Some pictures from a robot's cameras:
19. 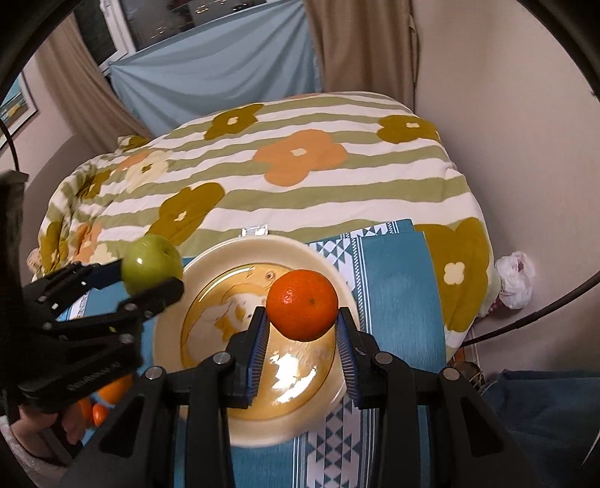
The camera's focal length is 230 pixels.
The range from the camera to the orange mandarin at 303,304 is 10 cm.
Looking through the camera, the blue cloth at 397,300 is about 20 cm away.
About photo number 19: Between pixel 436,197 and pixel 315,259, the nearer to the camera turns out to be pixel 315,259.
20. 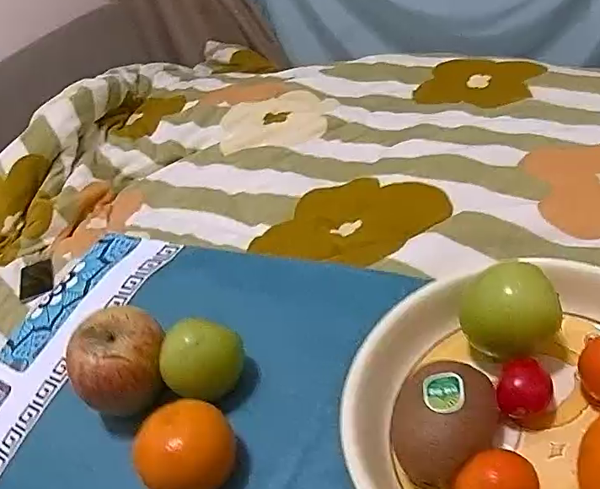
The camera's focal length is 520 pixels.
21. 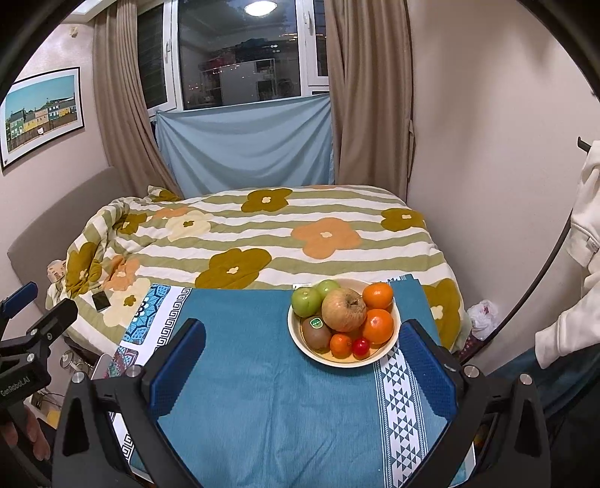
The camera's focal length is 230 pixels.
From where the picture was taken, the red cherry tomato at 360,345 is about 34 cm away.
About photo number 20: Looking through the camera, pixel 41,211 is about 106 cm away.
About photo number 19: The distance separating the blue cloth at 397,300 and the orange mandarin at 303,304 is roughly 14 cm.
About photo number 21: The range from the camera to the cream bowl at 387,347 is 33 cm.
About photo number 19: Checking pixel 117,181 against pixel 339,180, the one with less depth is pixel 339,180.
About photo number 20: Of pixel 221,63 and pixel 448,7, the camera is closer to pixel 448,7.
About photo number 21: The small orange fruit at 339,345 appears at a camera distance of 34 cm.
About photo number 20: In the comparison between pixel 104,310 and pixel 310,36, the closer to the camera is pixel 104,310.
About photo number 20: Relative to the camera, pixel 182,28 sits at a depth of 175 cm.
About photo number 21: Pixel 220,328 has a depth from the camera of 42 cm.
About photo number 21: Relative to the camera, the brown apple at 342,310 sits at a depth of 33 cm.
